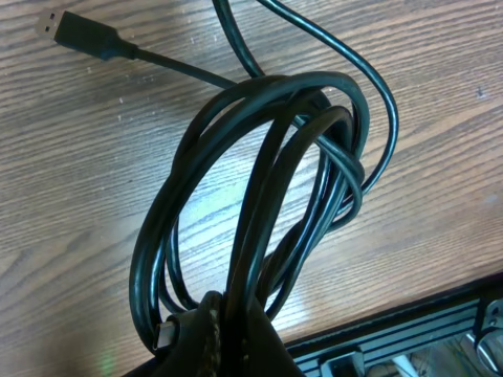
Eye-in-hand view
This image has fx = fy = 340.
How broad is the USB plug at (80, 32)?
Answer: 0.016 m
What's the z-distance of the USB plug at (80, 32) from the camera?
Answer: 0.173 m
